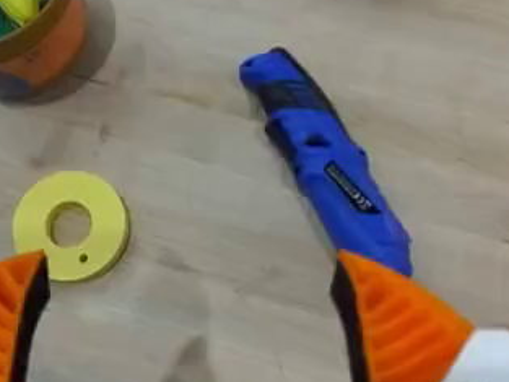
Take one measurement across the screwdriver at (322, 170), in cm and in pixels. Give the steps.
True size ≈ 5.4 cm
Opposite edges: (298, 185), (361, 148)
Size in pixels = √((361 − 298)² + (185 − 148)²) = 73 px
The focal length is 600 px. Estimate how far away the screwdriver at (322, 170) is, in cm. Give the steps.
Depth = focal length × true size ÷ size in pixels = 600 × 5.4 ÷ 73 = 44.4 cm
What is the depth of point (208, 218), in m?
0.47
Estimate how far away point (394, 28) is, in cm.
49.6
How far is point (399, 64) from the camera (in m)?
0.49
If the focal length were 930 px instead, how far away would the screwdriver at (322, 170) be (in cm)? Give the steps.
Depth = focal length × true size ÷ size in pixels = 930 × 5.4 ÷ 73 = 68.8 cm
